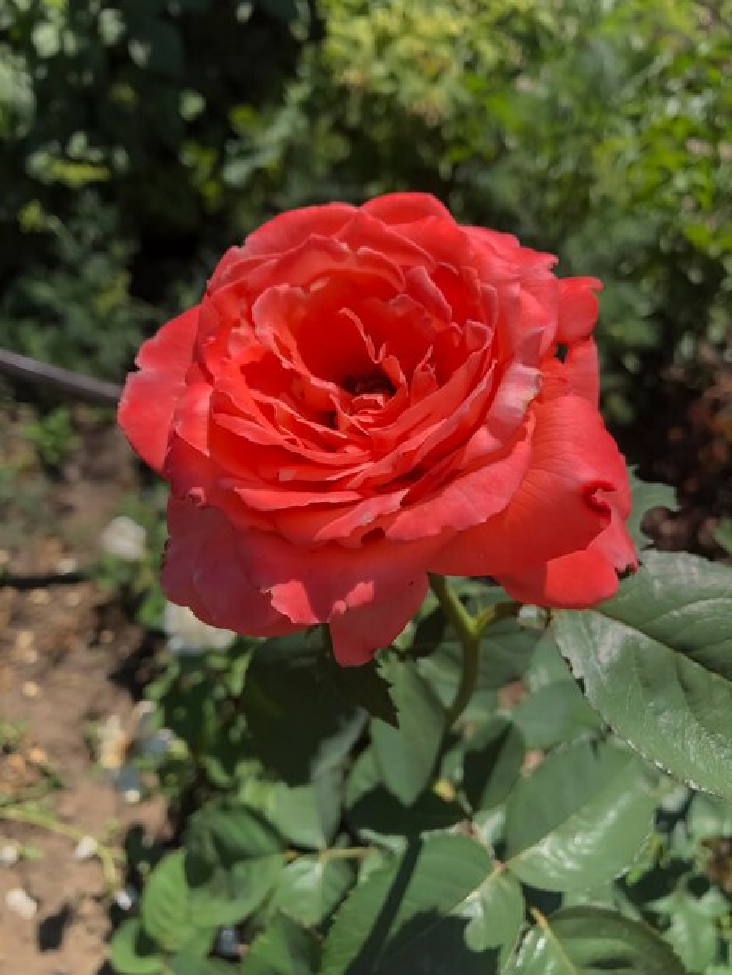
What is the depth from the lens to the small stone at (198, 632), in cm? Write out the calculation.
Edge pixels: (164, 608), (231, 644)
Real size parallel to the image plane: about 3.4 cm
Size in pixels = sqrt((231 - 164)^2 + (644 - 608)^2) = 76 px
Focal length: about 760 px
Depth = focal length * real size / size in pixels = 760 * 3.4 / 76 = 34.0 cm
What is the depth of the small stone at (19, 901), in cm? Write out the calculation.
Edge pixels: (8, 891), (34, 916)
Real size parallel to the image plane: about 2.5 cm
Size in pixels = sqrt((34 - 8)^2 + (916 - 891)^2) = 36 px
Depth = focal length * real size / size in pixels = 760 * 2.5 / 36 = 52.8 cm
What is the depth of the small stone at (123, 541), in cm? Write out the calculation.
Edge pixels: (99, 539), (147, 539)
Real size parallel to the image plane: about 3.6 cm
Size in pixels = 147 - 99 = 48 px
Depth = focal length * real size / size in pixels = 760 * 3.6 / 48 = 57.0 cm
